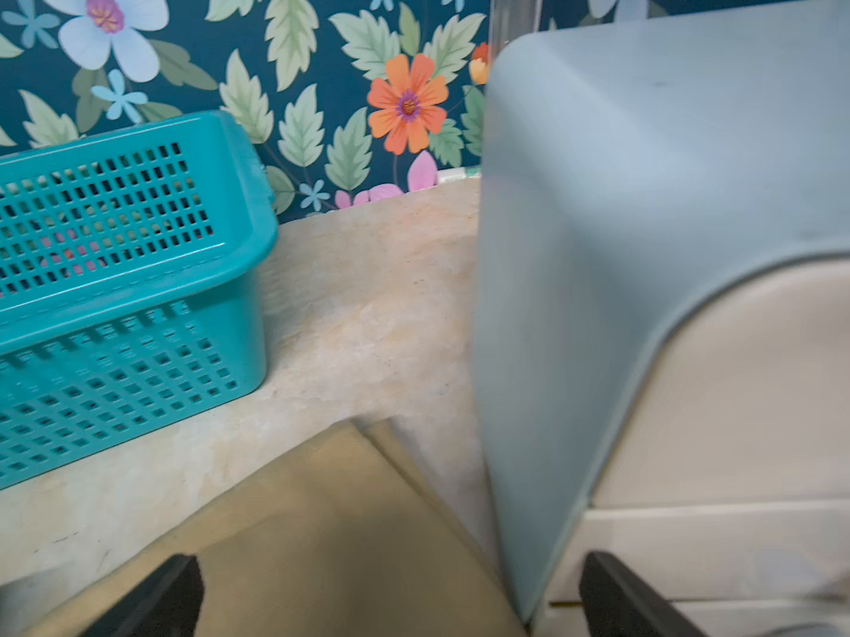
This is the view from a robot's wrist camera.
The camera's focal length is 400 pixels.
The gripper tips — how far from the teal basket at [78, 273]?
38.4 centimetres
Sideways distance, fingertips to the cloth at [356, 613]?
0.6 centimetres to the left
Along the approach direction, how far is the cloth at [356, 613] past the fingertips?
4.3 centimetres
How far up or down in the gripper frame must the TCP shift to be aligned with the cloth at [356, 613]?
8.0 centimetres down
